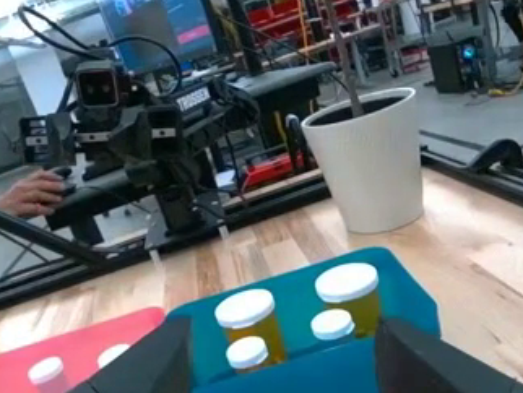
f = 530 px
[request] Seen by the camera, which item is not farther left, the small medicine bottle at (246, 315) or the white cap at (346, 283)?
[reply] The white cap.
[request] Of the small medicine bottle at (246, 315) and the white cap at (346, 283), how many sit further left in the photo than the white cap at (346, 283): one or none?
[reply] One.
